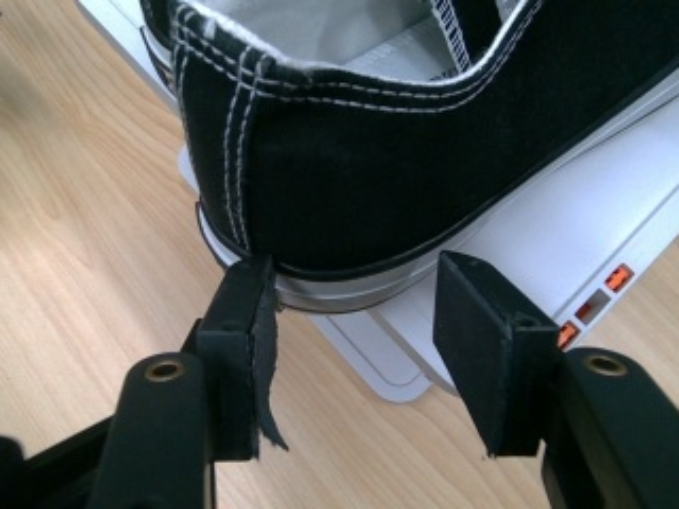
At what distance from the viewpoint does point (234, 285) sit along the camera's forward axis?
0.278ft

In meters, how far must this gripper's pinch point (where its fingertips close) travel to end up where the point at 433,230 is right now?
0.032

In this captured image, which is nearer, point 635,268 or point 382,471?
point 635,268

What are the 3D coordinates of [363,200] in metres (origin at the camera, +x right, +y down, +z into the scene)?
(0.006, -0.013, 0.113)

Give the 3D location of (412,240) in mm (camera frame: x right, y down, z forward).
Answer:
(20, -4, 130)

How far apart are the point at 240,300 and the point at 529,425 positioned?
0.051 metres

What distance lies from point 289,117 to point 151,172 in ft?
0.937

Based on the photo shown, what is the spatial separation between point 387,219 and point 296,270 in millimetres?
29

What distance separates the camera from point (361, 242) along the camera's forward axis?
12.3cm

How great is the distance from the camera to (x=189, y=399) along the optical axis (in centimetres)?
5.9

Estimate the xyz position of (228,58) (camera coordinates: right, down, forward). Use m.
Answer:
(-0.021, -0.037, 0.085)

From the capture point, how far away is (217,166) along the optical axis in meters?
0.106

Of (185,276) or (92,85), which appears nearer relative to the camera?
(185,276)

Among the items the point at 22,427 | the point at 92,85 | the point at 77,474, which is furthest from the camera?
the point at 92,85

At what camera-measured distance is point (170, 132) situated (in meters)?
0.355

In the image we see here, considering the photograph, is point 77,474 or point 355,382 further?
point 355,382

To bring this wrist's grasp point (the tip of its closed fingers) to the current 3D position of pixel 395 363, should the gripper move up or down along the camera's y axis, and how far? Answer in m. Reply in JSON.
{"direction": "down", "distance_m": 0.063}

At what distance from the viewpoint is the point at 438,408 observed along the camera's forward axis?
11.81 inches

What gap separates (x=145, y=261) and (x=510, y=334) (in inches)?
11.84

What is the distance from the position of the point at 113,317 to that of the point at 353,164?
0.267 metres

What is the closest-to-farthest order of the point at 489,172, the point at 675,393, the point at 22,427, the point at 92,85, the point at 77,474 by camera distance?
1. the point at 77,474
2. the point at 489,172
3. the point at 22,427
4. the point at 675,393
5. the point at 92,85

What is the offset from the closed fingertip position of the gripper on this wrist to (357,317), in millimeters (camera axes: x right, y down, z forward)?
(8, 35, 193)

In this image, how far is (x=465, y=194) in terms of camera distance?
12.7cm

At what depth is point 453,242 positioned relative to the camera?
0.446 feet

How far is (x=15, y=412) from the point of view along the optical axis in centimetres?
28.9

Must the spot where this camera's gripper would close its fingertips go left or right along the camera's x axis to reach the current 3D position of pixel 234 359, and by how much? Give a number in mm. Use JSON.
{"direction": "left", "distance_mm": 20}

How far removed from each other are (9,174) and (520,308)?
0.392 metres
